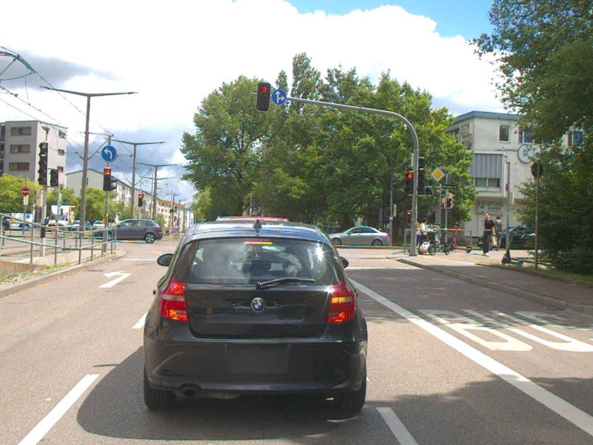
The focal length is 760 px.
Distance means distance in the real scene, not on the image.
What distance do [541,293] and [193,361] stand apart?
35.9 feet

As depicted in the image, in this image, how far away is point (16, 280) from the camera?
1501cm

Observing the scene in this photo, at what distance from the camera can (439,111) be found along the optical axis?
192 feet

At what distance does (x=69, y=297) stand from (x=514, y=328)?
7535 millimetres

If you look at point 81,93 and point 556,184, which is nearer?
point 556,184

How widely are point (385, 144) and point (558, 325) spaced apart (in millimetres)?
47241

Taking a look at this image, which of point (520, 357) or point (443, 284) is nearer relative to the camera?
point (520, 357)

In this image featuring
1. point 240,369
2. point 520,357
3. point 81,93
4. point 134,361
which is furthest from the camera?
point 81,93

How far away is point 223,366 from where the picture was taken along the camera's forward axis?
5.15 m

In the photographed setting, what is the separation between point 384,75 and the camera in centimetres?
7224

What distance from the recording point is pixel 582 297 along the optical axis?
14103 mm

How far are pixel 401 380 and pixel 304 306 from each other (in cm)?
219

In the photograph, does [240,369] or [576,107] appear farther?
[576,107]

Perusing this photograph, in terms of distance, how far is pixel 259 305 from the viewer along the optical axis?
524cm

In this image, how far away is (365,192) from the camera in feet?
187

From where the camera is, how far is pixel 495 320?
38.2ft

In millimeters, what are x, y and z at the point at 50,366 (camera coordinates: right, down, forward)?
(-2410, 1337, 7392)

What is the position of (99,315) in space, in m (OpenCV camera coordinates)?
(-2.92, 1.31, 11.18)

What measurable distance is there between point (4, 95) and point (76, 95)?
24405mm

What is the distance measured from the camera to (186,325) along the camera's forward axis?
531 cm

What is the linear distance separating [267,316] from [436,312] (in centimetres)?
770

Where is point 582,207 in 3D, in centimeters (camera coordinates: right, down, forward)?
(764, -38, 2065)

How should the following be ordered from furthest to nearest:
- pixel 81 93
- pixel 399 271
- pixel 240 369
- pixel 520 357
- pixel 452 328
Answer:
pixel 81 93
pixel 399 271
pixel 452 328
pixel 520 357
pixel 240 369
